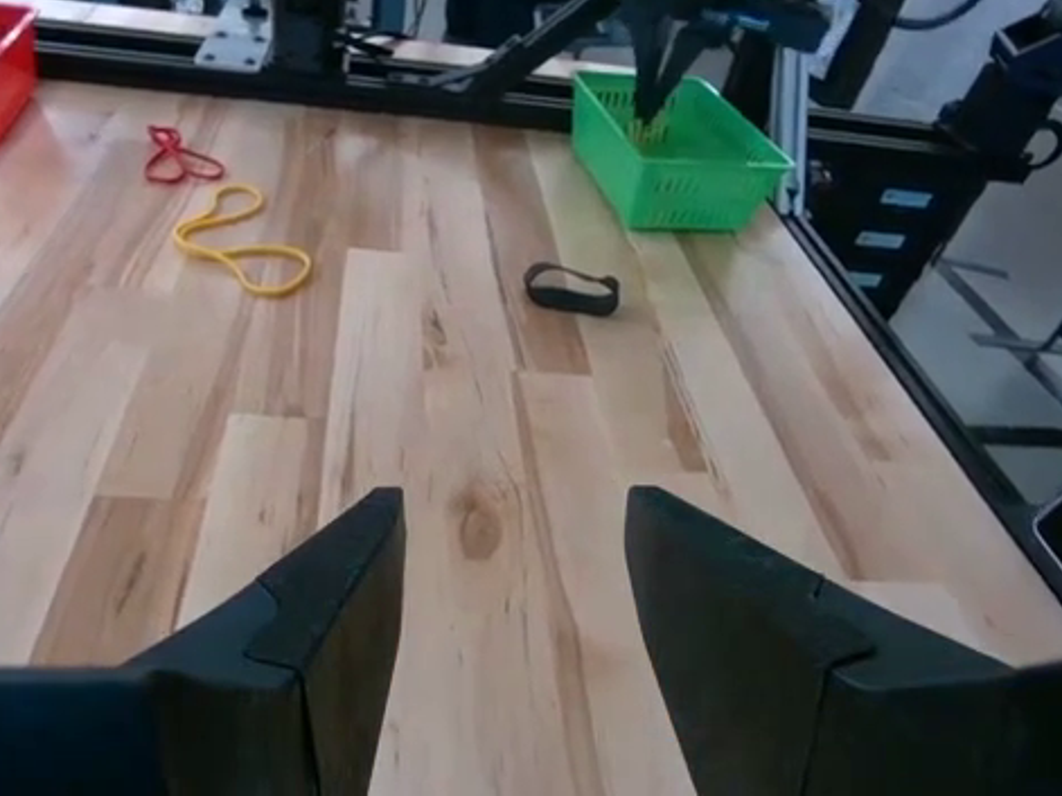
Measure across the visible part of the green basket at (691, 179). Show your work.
True size ≈ 14.7 cm
Opposite edges: (575, 149), (782, 155)
Size in the image = √((782 − 575)² + (155 − 149)²) = 207 px
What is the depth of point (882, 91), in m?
2.718
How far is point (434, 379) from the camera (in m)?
0.362
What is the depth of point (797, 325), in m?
0.439
